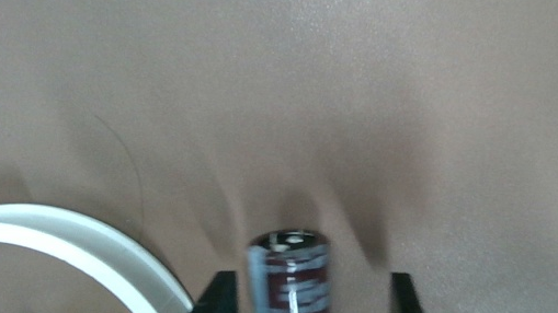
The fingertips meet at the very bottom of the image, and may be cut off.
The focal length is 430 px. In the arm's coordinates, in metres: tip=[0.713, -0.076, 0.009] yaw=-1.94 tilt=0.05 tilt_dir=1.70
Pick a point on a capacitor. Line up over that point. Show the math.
Capacitor: at (287, 259)
Going straight down, the gripper lands at: (312, 307)
Gap right in the picture ~ -0.007 m
Gap up in the picture ~ 0.023 m
Picture right, in the arm's axes = (cos(yaw), sin(yaw)) = (cos(-1.94), sin(-1.94)) = (-0.361, -0.933)
Picture up, in the arm's axes = (-sin(yaw), cos(yaw)) = (0.933, -0.361)
Move = gap right * picture right + gap up * picture up = -0.007 * (-0.361, -0.933) + 0.023 * (0.933, -0.361) = (0.024, -0.002) m
Goal = tip + move = (0.713, -0.076) + (0.024, -0.002) = (0.737, -0.078) m
Distance to move = sqrt(0.024**2 + (-0.002)**2) = 0.024 m
Lined up to begin with (within 0.02 m)? 0.024 >= 0.02, so no
